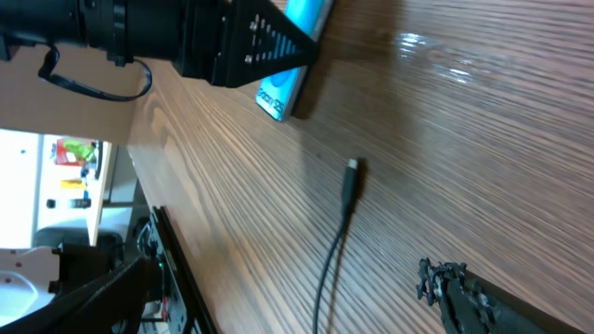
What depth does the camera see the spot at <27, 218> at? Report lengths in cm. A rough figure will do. 206 centimeters
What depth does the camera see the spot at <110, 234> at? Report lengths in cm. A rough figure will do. 223 centimeters
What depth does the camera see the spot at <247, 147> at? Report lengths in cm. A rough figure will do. 33 centimeters
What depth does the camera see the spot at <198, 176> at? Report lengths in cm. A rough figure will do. 44 centimeters
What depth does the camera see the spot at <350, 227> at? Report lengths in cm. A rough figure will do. 22 centimeters
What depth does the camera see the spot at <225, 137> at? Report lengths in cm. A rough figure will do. 38 centimeters
